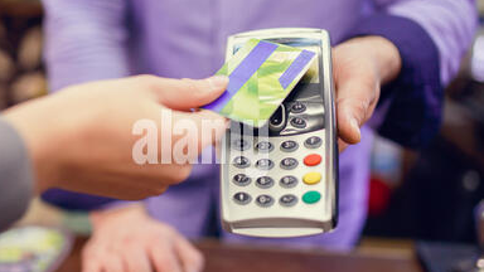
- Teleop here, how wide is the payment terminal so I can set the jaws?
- Approximately 85 mm.
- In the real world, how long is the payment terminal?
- Approximately 152 mm.
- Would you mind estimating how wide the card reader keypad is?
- Approximately 70 mm.
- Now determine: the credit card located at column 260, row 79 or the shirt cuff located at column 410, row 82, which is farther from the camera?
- The shirt cuff.
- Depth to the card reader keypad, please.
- Approximately 511 mm.
